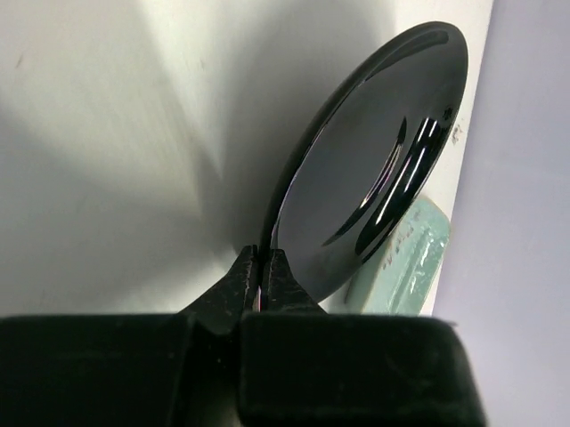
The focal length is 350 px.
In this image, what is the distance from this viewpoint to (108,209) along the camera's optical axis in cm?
10.6

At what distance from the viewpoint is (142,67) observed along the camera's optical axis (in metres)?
0.10

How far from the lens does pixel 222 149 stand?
13.4 cm

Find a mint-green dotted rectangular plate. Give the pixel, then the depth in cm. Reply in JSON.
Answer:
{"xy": [411, 261], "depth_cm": 38.8}

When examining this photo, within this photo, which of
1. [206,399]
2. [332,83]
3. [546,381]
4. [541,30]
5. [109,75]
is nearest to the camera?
[206,399]

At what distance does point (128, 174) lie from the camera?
108 millimetres

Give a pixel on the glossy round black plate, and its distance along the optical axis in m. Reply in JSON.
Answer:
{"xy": [374, 170], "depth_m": 0.203}

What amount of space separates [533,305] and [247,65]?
2.072ft

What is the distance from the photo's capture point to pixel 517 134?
0.41 metres

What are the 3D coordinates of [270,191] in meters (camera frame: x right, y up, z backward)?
(-0.004, 0.012, -0.166)

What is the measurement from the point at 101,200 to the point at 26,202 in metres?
0.02

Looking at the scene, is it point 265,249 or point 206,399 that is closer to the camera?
point 206,399

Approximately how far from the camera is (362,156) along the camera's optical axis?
0.18 meters

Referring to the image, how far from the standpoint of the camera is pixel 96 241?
4.19 inches

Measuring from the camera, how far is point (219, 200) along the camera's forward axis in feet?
0.47

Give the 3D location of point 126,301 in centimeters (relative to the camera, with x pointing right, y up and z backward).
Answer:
(-5.3, -3.0, -12.2)

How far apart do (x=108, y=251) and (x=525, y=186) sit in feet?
1.66

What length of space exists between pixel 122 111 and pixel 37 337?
82 mm

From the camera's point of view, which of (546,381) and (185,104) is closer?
(185,104)
